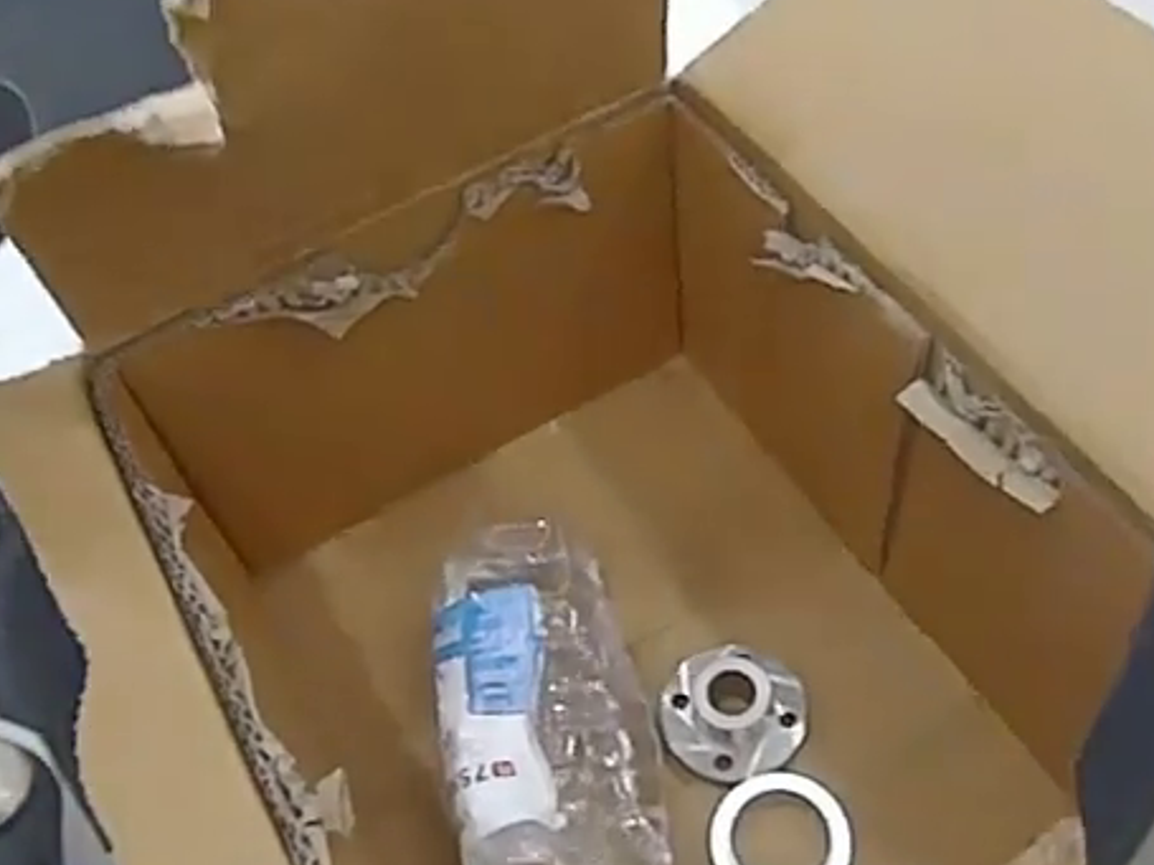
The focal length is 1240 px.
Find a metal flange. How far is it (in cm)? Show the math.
Position in the image: (736, 708)
Endpoints: (658, 715), (807, 715)
Span in the image = 807 - 658 = 149 px
Actual span: about 5.5 cm
Depth = focal length * actual span / span in the image = 1240 * 5.5 / 149 = 45.8 cm
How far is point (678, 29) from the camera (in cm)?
72.3
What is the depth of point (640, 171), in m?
0.47
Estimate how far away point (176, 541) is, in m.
0.35
